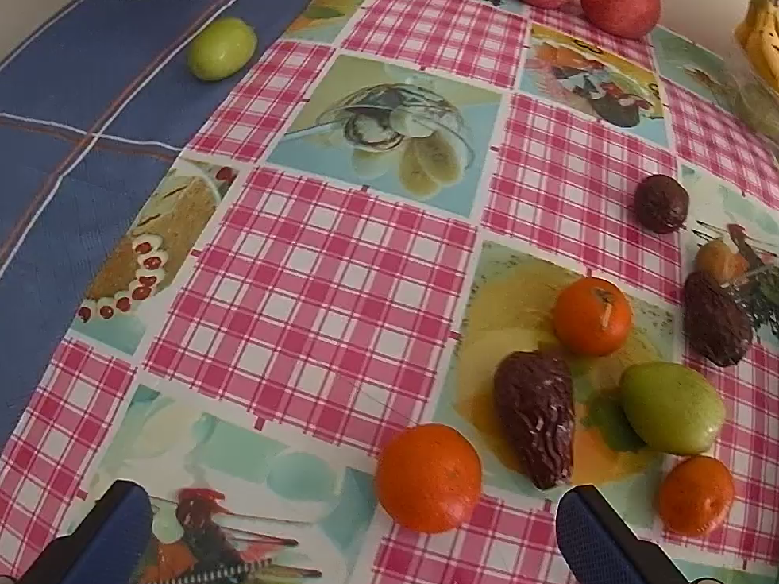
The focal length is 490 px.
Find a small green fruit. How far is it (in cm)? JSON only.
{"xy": [224, 45], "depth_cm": 26.1}
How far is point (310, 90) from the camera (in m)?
0.276
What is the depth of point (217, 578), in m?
0.164
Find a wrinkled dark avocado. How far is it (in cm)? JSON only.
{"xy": [533, 383], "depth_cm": 17.0}
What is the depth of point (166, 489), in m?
0.180
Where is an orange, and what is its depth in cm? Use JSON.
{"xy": [427, 469], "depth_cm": 15.6}
